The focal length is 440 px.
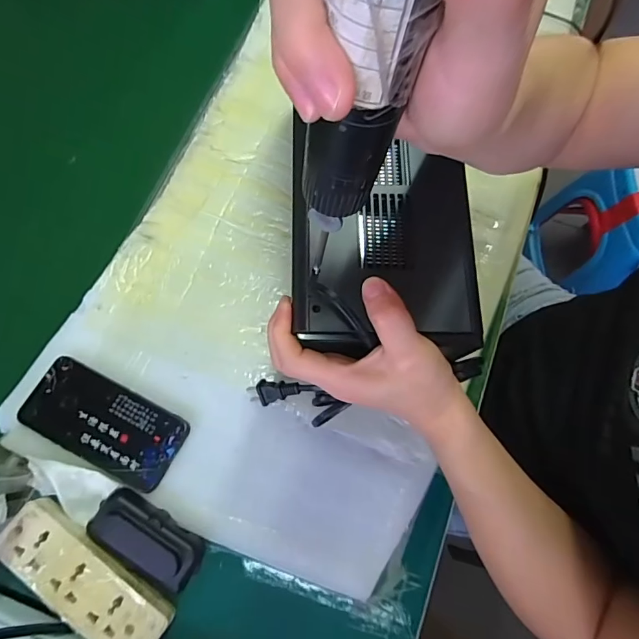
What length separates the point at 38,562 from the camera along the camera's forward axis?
39.0cm

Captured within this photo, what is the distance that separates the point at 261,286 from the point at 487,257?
27.7cm

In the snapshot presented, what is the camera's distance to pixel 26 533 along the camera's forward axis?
398mm

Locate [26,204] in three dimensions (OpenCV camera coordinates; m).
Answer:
(-0.469, -0.185, 0.702)

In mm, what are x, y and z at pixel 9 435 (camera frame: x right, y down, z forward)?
(-302, 113, 428)

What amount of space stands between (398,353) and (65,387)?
1.150 feet

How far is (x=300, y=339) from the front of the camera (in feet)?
0.958

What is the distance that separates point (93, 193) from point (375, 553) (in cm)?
67.7

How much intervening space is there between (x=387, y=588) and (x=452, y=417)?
23.4 centimetres

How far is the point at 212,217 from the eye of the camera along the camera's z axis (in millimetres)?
514

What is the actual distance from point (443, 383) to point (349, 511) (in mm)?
214

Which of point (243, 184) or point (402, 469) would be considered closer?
point (402, 469)

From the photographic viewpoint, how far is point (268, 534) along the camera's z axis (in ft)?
1.393

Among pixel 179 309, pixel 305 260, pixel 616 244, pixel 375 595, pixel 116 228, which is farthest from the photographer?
pixel 616 244

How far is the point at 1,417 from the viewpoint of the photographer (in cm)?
43.8

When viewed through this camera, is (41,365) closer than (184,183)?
Yes

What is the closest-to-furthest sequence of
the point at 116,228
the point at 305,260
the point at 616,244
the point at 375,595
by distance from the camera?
the point at 305,260, the point at 375,595, the point at 116,228, the point at 616,244

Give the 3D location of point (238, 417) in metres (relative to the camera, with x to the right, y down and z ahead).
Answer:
(-0.084, 0.101, 0.453)

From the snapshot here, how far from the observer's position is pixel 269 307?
0.490 metres

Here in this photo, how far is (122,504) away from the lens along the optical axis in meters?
0.411

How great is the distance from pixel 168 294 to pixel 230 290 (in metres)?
0.069

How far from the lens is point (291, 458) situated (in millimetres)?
451
